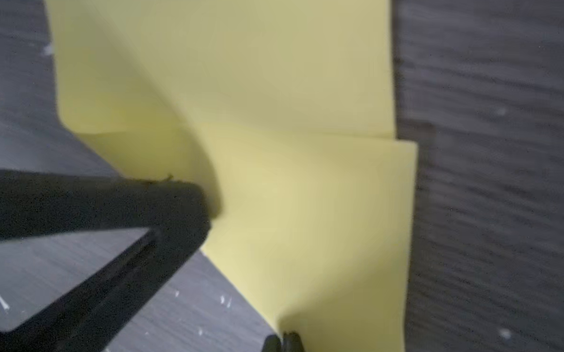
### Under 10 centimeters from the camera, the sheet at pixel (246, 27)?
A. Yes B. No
A

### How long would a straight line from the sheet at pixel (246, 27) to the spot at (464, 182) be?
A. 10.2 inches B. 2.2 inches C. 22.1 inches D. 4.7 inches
B

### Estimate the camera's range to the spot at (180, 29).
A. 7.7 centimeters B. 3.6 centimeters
A

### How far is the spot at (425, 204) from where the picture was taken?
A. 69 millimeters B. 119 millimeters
A

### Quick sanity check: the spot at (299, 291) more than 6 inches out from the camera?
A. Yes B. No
B

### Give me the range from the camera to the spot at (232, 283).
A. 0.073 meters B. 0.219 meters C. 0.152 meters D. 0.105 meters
D

